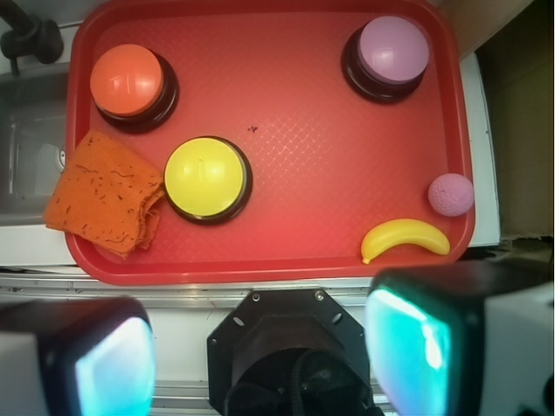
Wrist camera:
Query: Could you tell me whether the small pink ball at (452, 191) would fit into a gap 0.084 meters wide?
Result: yep
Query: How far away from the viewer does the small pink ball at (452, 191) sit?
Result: 0.263 meters
